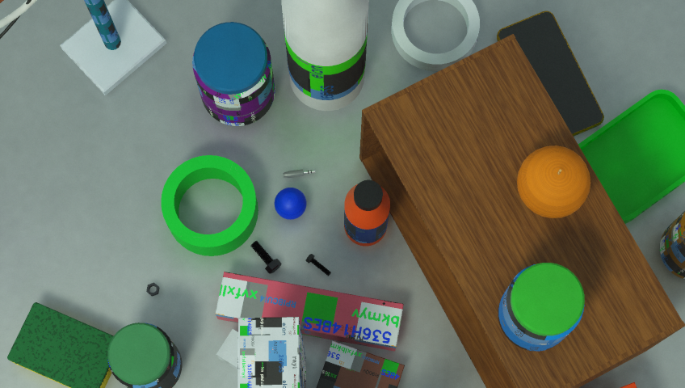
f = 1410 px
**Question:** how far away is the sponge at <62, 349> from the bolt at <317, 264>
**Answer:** ~1 ft

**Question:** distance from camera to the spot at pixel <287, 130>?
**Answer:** It's about 5 ft away.

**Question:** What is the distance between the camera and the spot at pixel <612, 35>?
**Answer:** Depth: 5 ft.

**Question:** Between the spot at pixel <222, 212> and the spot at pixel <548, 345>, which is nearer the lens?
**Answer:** the spot at pixel <548, 345>

